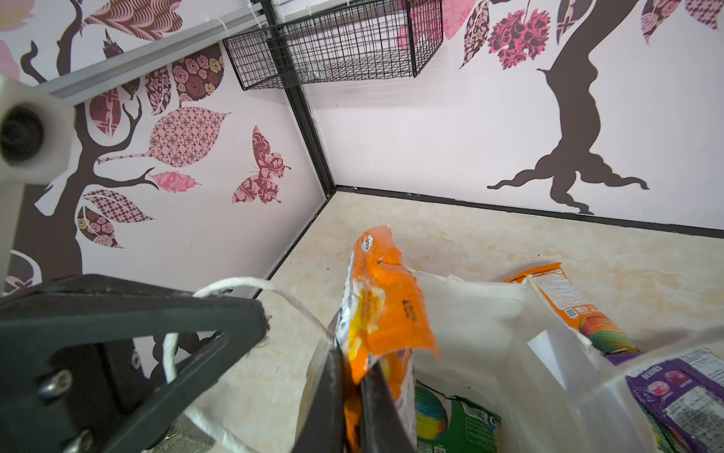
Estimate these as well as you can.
[INFO] lens-to-surface at column 522, row 130 distance: 49.7 cm.
[INFO] the surface at column 607, row 40 distance from lens: 37.4 cm.
[INFO] front-most of the surface at column 641, row 386, the surface at column 107, row 378: The surface at column 107, row 378.
[INFO] the surface at column 652, row 177 depth (from camera): 44.6 cm.
[INFO] d(the surface at column 107, row 378, the surface at column 652, row 177): 72.6 cm.
[INFO] depth of the surface at column 430, row 70: 50.5 cm.
[INFO] camera-to-surface at column 652, row 179 distance: 44.7 cm.
